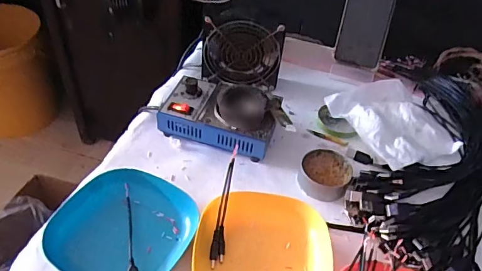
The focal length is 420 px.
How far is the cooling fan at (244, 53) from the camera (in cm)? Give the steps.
Opposite edges: (203, 47), (281, 57)
Actual size ≈ 12.0 cm
Size in the image = √((281 − 203)² + (57 − 47)²) = 79 px
Depth = focal length × actual size ÷ size in the image = 420 × 12.0 ÷ 79 = 63.8 cm
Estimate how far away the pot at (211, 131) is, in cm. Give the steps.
Opposite edges: (159, 106), (272, 137)
Actual size ≈ 16.0 cm
Size in the image = √((272 − 159)² + (137 − 106)²) = 117 px
Depth = focal length × actual size ÷ size in the image = 420 × 16.0 ÷ 117 = 57.4 cm
